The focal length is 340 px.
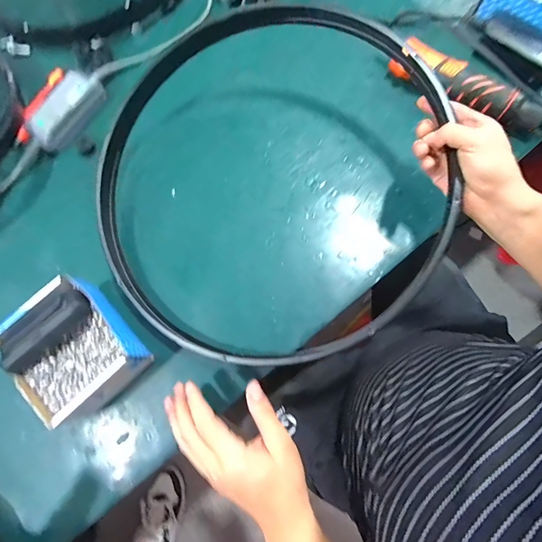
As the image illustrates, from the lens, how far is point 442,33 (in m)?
0.468

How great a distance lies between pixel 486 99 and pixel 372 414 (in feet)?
1.443

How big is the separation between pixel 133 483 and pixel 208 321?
0.207 meters

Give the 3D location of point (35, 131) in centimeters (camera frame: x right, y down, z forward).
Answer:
(-33.7, -19.9, 48.5)

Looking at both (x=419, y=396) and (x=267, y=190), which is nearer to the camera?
(x=419, y=396)

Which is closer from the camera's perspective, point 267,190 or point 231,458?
point 231,458

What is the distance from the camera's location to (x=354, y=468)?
1.344 ft

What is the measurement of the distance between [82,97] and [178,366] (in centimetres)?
42.3

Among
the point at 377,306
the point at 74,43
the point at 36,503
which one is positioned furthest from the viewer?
the point at 377,306

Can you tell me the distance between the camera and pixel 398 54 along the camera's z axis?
39.2 centimetres

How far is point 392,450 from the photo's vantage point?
0.319 m

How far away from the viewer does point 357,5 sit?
0.531 metres

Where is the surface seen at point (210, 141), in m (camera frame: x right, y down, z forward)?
(-0.092, -0.200, 0.516)

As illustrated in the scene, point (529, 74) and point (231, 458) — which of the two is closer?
point (231, 458)

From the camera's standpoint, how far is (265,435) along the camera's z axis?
33.4 cm

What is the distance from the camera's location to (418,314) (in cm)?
55.5

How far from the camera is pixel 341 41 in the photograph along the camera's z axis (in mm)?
484

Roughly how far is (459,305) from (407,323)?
10.0 centimetres

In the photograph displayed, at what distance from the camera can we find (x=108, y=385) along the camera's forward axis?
1.304 feet

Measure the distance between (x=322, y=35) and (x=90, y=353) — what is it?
533 mm

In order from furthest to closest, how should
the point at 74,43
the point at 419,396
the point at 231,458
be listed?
the point at 74,43 → the point at 419,396 → the point at 231,458

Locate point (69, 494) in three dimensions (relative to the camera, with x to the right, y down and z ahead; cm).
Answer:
(-23.6, 26.3, 40.4)

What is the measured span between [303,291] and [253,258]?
0.083 m
